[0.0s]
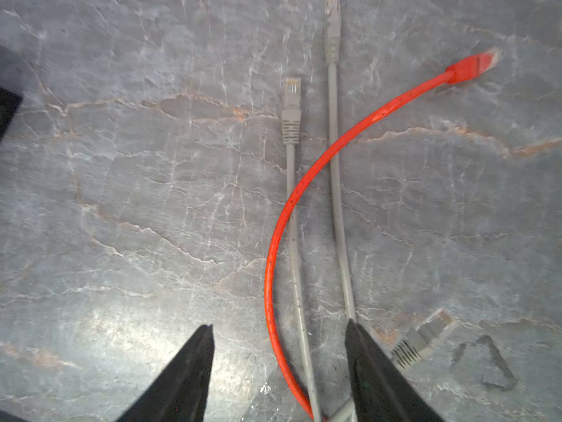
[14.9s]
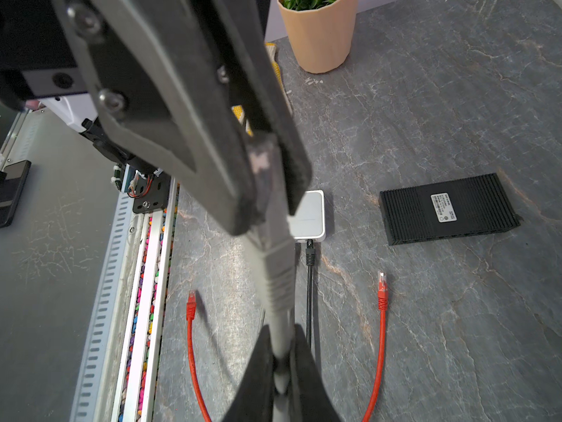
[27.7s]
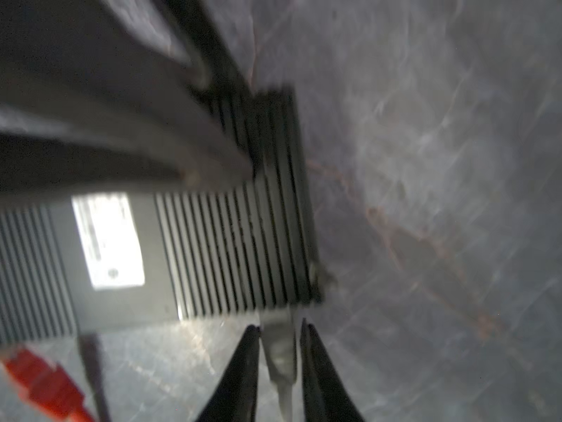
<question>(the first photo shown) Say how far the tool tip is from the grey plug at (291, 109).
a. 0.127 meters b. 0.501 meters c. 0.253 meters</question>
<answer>a.</answer>
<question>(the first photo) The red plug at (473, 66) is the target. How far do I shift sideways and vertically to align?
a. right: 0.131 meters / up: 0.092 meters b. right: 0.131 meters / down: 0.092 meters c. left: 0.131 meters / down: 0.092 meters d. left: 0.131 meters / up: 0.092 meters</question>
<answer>a.</answer>
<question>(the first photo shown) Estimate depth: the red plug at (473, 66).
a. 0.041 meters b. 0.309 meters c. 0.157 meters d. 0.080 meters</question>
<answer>c.</answer>
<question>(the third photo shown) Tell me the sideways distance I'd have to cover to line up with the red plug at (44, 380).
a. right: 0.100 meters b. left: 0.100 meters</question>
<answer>b.</answer>
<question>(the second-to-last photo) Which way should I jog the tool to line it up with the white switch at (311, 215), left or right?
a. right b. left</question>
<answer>a.</answer>
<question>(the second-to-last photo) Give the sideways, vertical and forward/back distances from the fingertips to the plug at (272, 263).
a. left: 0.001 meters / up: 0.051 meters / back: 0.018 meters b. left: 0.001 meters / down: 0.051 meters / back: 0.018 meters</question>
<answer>a.</answer>
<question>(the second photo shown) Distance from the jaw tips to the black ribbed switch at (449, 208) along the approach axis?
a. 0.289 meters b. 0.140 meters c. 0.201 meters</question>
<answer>c.</answer>
